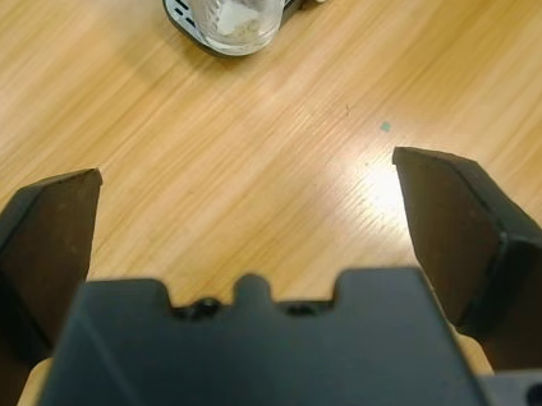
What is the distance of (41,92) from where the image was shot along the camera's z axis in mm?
289

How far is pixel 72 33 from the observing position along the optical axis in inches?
11.69

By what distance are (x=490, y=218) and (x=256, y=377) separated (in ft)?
0.199

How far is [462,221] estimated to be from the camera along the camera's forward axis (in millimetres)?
90

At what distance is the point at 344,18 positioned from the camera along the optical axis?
0.313 meters

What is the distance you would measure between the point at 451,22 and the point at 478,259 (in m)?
0.300

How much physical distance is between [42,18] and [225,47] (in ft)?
0.535

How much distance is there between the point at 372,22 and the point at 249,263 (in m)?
0.218

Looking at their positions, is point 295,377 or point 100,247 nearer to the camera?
point 295,377

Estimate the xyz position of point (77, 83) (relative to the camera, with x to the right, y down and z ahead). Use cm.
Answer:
(-15.5, -9.6, 29.2)

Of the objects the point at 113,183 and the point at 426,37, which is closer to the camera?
the point at 113,183

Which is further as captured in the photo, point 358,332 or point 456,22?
point 456,22

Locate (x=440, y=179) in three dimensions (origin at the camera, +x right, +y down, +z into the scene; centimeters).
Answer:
(4.3, -0.6, 10.0)

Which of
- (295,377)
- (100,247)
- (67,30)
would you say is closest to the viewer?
(295,377)

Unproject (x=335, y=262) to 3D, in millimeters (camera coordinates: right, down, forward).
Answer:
(47, 44, 284)

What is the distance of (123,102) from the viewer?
0.291m

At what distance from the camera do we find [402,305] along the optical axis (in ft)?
0.176

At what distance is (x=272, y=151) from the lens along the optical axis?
29.3 centimetres

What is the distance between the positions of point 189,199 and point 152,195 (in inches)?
1.12

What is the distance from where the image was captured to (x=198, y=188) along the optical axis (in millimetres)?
286

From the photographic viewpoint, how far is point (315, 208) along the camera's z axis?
289mm

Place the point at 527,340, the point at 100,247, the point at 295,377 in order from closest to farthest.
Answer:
1. the point at 295,377
2. the point at 527,340
3. the point at 100,247

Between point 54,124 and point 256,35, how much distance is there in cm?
17.1
